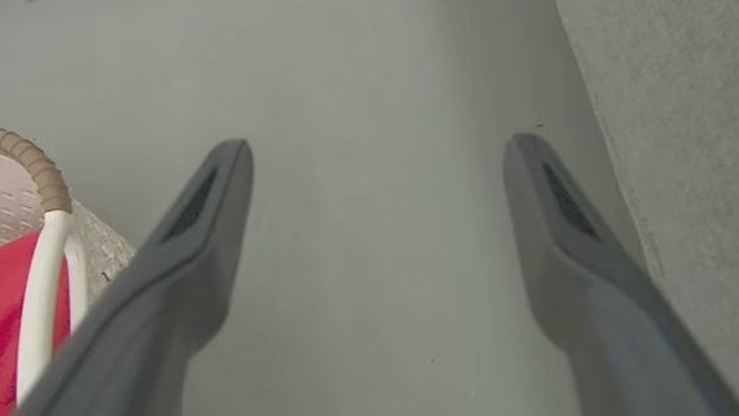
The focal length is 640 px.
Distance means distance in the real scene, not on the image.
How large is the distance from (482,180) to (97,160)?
0.273m

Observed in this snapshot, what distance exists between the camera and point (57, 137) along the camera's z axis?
1.532ft

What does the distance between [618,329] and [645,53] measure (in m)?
0.138

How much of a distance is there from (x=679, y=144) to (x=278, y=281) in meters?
0.270

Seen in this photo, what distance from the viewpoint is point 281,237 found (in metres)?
0.410

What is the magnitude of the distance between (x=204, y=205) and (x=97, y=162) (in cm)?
40.2

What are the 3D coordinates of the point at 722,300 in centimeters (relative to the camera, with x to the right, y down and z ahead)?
(9.5, 2.4, 17.8)

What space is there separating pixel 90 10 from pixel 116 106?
104 millimetres

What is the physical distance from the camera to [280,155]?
0.431m

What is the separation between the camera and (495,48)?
431 mm

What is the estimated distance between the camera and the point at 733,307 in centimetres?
17.2

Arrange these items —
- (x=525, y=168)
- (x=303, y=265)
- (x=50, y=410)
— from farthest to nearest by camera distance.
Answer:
(x=303, y=265)
(x=525, y=168)
(x=50, y=410)

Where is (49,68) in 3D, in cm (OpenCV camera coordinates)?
(-25.6, -11.1, 49.1)

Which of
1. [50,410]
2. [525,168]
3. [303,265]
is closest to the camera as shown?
[50,410]

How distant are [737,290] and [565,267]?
110mm

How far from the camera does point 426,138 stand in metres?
0.417

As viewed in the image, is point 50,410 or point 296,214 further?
point 296,214

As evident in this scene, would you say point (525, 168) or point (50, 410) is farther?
point (525, 168)

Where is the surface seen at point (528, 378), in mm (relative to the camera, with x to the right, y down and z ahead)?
(86, 90, 360)

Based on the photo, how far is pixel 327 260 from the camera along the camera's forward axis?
401mm

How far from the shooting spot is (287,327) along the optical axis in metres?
0.391

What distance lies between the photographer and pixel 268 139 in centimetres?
43.6
